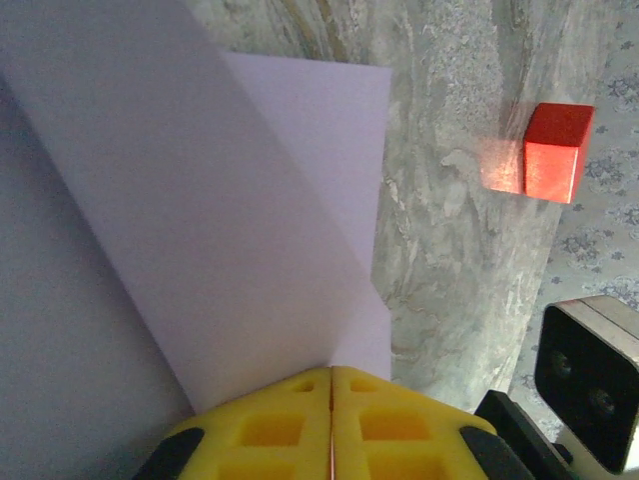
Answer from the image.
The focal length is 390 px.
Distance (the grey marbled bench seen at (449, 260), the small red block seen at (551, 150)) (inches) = 4.3
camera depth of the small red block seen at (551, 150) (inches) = 8.8
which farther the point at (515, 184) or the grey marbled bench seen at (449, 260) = point at (515, 184)
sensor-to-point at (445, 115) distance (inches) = 5.1
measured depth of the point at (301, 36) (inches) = 2.7
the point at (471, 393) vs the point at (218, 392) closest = point at (218, 392)
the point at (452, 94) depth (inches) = 5.1
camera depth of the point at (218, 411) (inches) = 2.7
